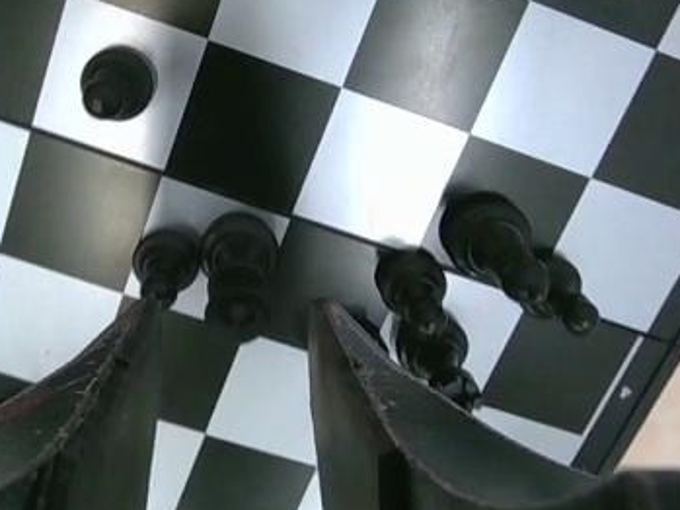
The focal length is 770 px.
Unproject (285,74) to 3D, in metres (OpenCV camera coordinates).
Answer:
(-0.012, -0.040, 0.167)

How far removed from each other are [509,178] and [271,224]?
0.185 ft

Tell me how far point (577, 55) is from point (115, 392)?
12.8 centimetres

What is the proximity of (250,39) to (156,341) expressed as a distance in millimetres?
72

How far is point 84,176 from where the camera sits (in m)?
0.171

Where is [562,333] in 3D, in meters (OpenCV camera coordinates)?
(0.055, 0.020, 0.200)

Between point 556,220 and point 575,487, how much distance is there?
0.426 ft

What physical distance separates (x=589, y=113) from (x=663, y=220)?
1.33 inches

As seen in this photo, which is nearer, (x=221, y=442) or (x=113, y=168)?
(x=113, y=168)

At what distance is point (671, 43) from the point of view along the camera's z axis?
0.175 m

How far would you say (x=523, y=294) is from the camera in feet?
0.515

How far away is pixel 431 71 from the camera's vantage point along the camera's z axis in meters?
0.171

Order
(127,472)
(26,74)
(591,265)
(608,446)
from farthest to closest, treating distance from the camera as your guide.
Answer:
(608,446), (591,265), (26,74), (127,472)

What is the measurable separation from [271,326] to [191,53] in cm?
6.9

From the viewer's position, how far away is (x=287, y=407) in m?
0.199

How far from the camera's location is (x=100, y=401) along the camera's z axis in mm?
91

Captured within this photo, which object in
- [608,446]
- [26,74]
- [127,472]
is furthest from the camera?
[608,446]

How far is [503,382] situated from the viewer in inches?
8.01

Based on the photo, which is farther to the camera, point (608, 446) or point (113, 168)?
point (608, 446)

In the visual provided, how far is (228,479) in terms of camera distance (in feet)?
0.675

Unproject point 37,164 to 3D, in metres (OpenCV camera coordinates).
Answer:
(-0.069, -0.021, 0.168)

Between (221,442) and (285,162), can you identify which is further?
(221,442)

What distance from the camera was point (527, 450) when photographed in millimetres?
85
